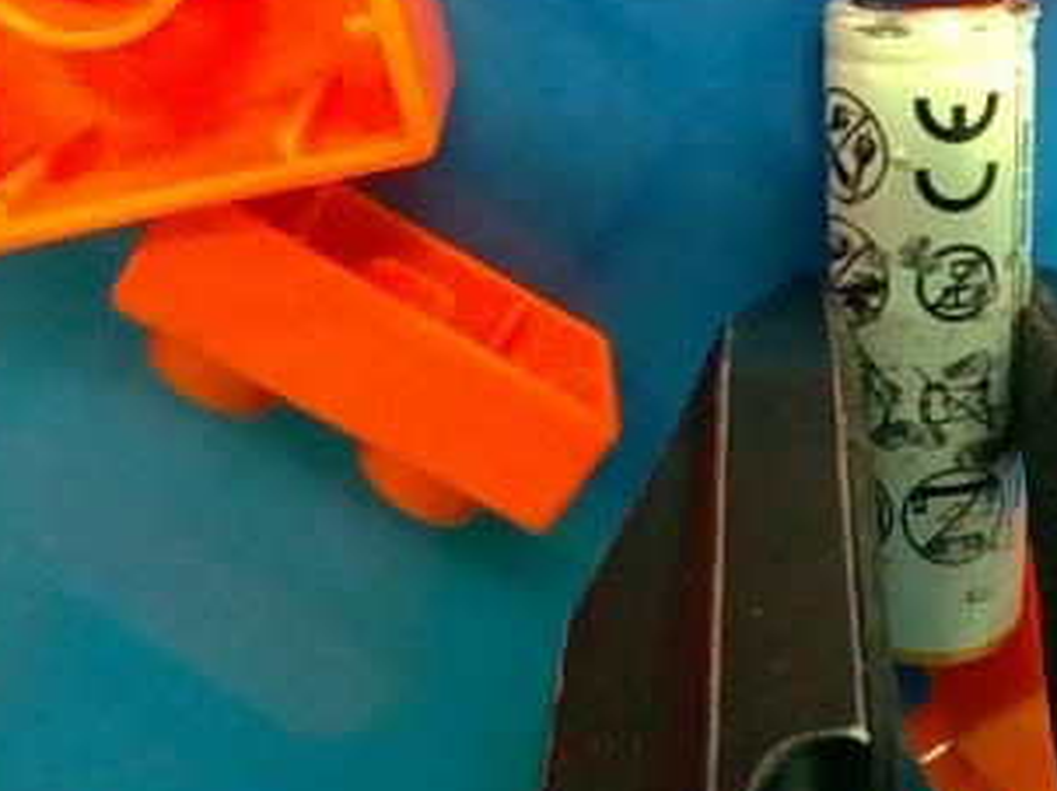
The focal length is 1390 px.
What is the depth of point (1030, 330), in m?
0.09
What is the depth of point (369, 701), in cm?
11.2
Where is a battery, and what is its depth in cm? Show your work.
Location: (929, 309)
Edges: (848, 327), (1016, 327)
Size in pixels = 1016 - 848 = 168 px
Actual size: about 1.1 cm
Depth = focal length * actual size / size in pixels = 1390 * 1.1 / 168 = 9.1 cm
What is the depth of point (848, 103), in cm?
9.7
